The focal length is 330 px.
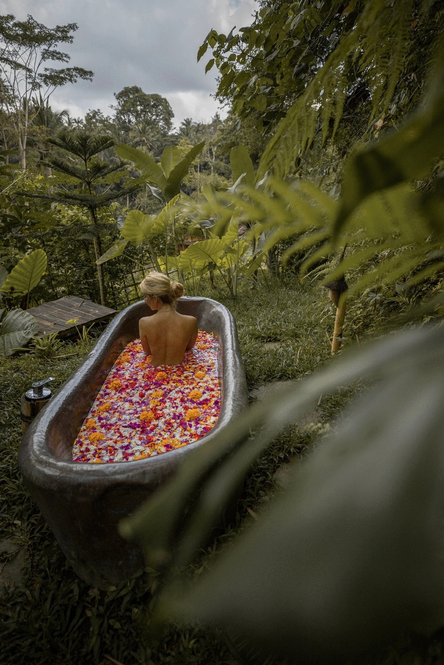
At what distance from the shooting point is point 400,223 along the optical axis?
23cm

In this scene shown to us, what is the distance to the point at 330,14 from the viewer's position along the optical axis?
847mm

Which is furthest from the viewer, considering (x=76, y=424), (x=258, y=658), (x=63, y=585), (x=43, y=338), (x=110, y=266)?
(x=110, y=266)

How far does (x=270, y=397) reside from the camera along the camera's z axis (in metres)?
0.23

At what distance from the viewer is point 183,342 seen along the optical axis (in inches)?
109

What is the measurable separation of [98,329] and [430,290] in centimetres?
354

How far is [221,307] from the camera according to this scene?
3.38 meters

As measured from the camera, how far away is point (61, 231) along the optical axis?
4.20m

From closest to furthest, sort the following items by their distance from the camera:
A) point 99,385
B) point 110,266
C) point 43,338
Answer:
point 99,385
point 43,338
point 110,266

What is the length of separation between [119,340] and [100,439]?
131cm

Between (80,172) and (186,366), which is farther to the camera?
(80,172)

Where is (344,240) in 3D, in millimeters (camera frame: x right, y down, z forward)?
(118, -88, 315)

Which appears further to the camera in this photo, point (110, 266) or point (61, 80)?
point (61, 80)

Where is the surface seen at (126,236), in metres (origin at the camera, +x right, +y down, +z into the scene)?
(-1.15, -1.16, 3.94)

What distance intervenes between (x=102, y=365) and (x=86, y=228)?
7.80ft

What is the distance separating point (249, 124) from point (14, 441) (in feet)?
26.6

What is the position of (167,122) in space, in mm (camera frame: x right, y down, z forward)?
(-5546, -21507, 33562)

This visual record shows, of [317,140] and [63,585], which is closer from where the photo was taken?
[63,585]

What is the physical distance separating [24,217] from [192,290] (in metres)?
2.64

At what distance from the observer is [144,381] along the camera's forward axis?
2688mm

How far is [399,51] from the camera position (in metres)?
0.40

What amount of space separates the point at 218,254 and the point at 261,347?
1466 mm

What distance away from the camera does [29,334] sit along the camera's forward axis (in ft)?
8.02
